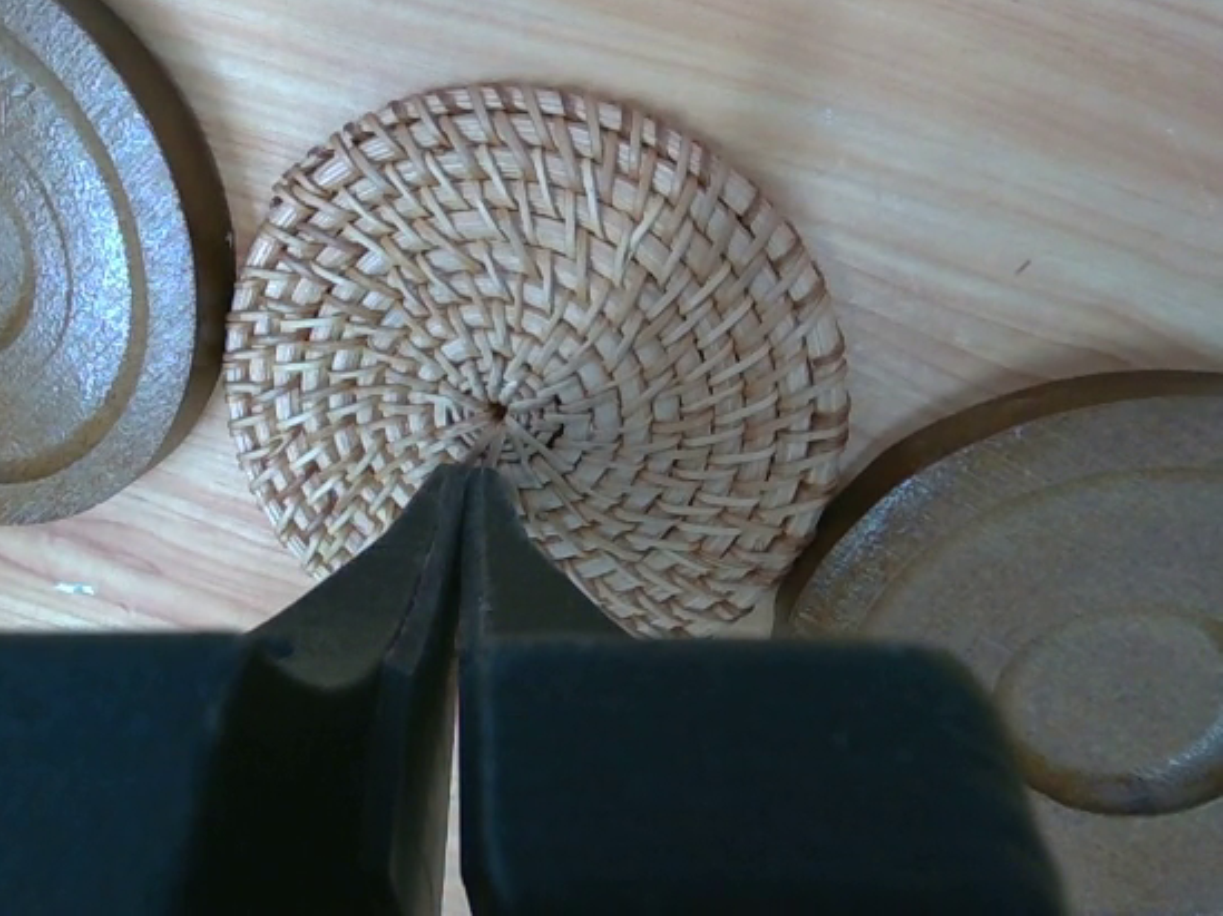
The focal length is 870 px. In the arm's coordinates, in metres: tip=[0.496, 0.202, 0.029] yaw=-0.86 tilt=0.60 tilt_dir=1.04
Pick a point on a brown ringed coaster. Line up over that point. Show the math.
Brown ringed coaster: pixel (16, 241)
Going straight down, the gripper lands at: (466, 489)
Error right in the image ≈ -0.082 m
Error up in the image ≈ 0.039 m
Image right, in the arm's axes = (cos(yaw), sin(yaw)) = (cos(-0.86), sin(-0.86)) = (0.652, -0.758)
Image up, in the arm's axes = (-sin(yaw), cos(yaw)) = (0.758, 0.652)
Move = error right · image right + error up · image up = -0.082 · (0.652, -0.758) + 0.039 · (0.758, 0.652) = (-0.024, 0.088) m
New position = tip + move = (0.496, 0.202) + (-0.024, 0.088) = (0.472, 0.290) m
Length of the move = √((-0.024)² + 0.088²) = 0.091 m
Lined up to begin with (within 0.02 m)? 0.091 ≥ 0.02, so no
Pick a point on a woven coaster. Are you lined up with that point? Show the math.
Woven coaster: pixel (517, 279)
Going straight down, the gripper lands at: (466, 489)
Error right in the image ≈ 0.009 m
Error up in the image ≈ 0.036 m
Image right, in the arm's axes = (cos(yaw), sin(yaw)) = (cos(-0.86), sin(-0.86)) = (0.652, -0.758)
Image up, in the arm's axes = (-sin(yaw), cos(yaw)) = (0.758, 0.652)
Move = error right · image right + error up · image up = 0.009 · (0.652, -0.758) + 0.036 · (0.758, 0.652) = (0.033, 0.017) m
New position = tip + move = (0.496, 0.202) + (0.033, 0.017) = (0.529, 0.219) m
Length of the move = √(0.033² + 0.017²) = 0.037 m
Lined up (within 0.02 m)? 0.037 ≥ 0.02, so no
